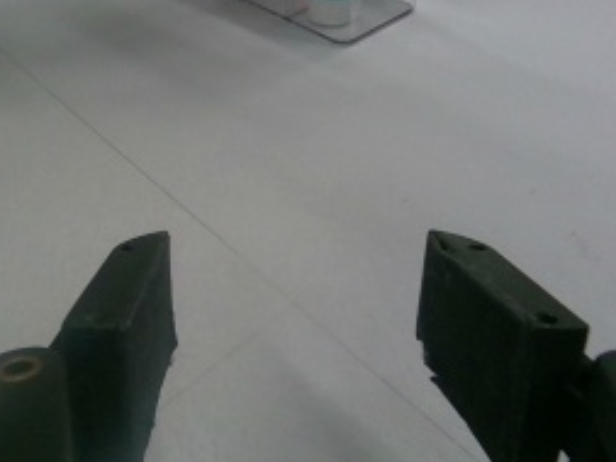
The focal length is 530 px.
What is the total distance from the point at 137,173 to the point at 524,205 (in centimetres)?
14.7

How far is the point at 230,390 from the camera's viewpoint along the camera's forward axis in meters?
0.148

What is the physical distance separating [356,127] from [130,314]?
0.174 meters

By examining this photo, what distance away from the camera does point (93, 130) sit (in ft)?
0.752

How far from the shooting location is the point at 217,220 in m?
0.193

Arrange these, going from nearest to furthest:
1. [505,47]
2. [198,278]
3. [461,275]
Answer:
1. [461,275]
2. [198,278]
3. [505,47]

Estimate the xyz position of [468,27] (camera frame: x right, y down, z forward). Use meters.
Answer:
(0.082, -0.105, 0.286)

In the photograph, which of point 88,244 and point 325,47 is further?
point 325,47

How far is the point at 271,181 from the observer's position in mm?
207

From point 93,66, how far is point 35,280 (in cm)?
14.0

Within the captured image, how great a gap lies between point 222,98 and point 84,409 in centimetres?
19.6

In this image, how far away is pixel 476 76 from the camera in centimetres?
25.6

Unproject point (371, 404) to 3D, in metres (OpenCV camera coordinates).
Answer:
(0.017, 0.048, 0.147)

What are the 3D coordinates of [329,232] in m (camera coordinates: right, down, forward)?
(0.007, 0.001, 0.189)

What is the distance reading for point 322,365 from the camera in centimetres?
15.4

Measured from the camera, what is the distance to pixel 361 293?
17.2cm

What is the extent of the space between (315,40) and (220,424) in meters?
0.208

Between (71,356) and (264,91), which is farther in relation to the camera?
(264,91)

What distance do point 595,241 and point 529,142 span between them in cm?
5.3

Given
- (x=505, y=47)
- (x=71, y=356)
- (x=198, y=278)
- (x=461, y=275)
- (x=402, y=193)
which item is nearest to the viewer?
(x=71, y=356)

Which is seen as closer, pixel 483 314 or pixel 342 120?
pixel 483 314

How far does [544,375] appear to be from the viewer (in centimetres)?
7.4

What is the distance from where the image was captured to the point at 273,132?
0.228m
